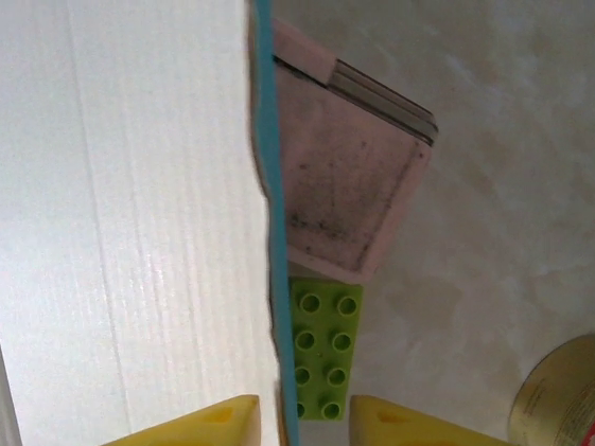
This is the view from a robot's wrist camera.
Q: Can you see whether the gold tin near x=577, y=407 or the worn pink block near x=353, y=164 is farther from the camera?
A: That would be the gold tin.
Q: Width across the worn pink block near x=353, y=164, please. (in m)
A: 0.045 m wide.
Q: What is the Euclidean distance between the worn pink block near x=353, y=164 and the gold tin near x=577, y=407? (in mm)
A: Somewhere around 164 mm.
